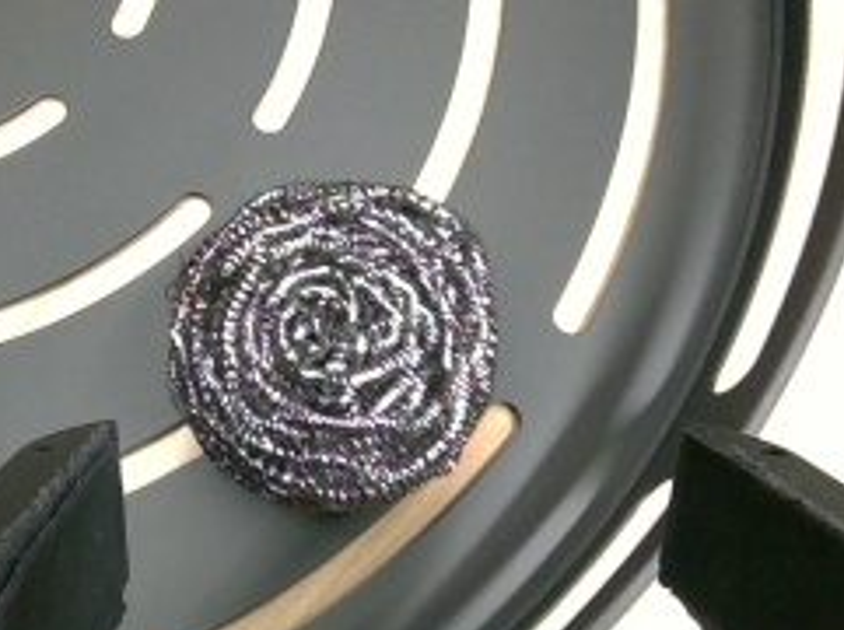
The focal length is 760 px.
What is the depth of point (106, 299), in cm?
16.5
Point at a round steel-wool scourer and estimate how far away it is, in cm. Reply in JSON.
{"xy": [337, 348], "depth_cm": 12.1}
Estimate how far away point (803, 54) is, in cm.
17.8
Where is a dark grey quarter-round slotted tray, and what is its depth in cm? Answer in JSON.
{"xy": [674, 211], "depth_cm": 17.3}
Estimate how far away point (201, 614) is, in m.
0.152
